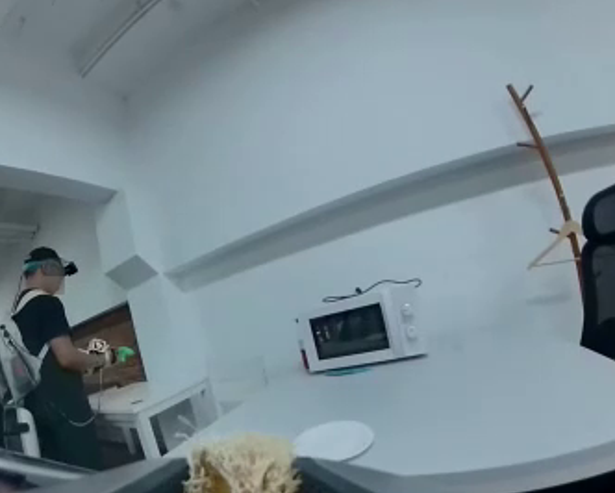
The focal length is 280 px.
Q1. How far from the camera would you say the plate at pixel 336,442 is (centimetres)? No need to be exact.
A1. Approximately 43 cm.

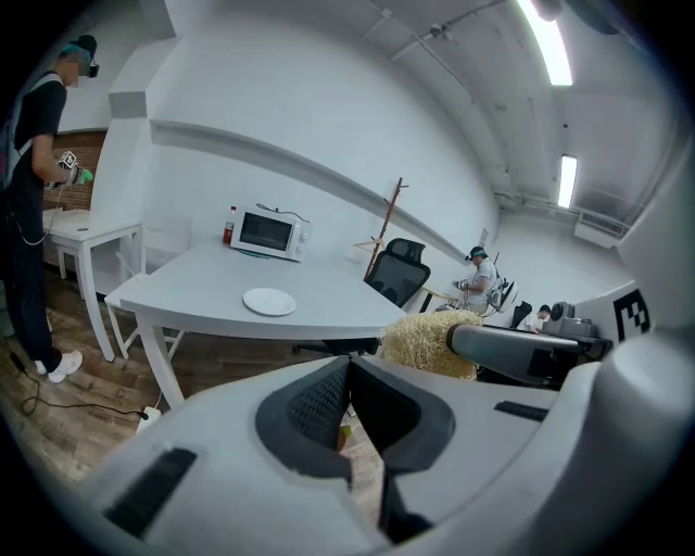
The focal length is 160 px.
Q2. How far from the camera would you say the plate at pixel 268,301 is (centimetres)? No need to be exact.
A2. Approximately 44 cm.

